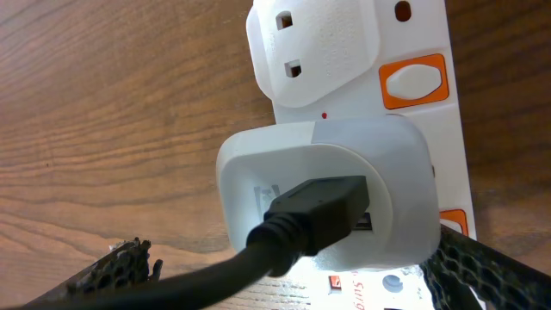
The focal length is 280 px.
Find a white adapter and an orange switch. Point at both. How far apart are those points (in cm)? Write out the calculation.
White adapter: at (274, 156), depth ≈ 8.1 cm
Orange switch: at (431, 61), depth ≈ 9.2 cm
Difference across the image ≈ 6.1 cm
Depth difference = 9.2 - 8.1 = 1.1 cm
Straight-line distance = √(difference across the image² + depth difference²) = √(6.1² + 1.1²) = 6.2 cm
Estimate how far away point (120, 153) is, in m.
0.20
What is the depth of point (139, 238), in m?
0.20
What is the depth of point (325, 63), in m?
0.10
